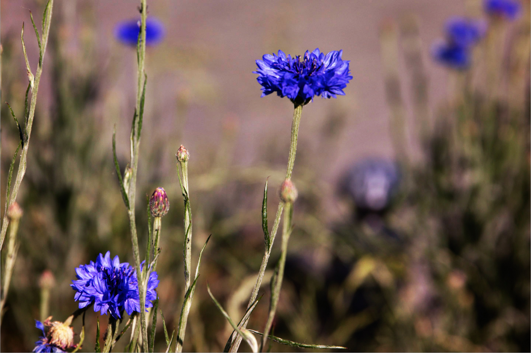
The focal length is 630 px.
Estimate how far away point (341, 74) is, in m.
0.285
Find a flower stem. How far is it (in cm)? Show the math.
Position in the image: (275, 225)
Edges: (237, 350), (301, 104)
Span in the image = √((301 - 237)² + (350 - 104)²) = 254 px
Physical span ≈ 10.9 cm
Depth = focal length · physical span / span in the image = 630 · 10.9 / 254 = 27.0 cm
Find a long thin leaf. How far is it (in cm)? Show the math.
Position in the image: (298, 344)
Edges: (249, 330), (346, 348)
Span in the image = √((346 - 249)² + (348 - 330)²) = 99 px
Physical span ≈ 4.3 cm
Depth = focal length · physical span / span in the image = 630 · 4.3 / 99 = 27.4 cm
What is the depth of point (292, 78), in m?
0.277
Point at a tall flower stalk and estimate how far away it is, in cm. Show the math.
Position in the image: (299, 95)
Edges: (233, 351), (310, 52)
Span in the image = √((310 - 233)² + (351 - 52)²) = 309 px
Physical span ≈ 13.8 cm
Depth = focal length · physical span / span in the image = 630 · 13.8 / 309 = 28.1 cm
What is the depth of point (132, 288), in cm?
27.6
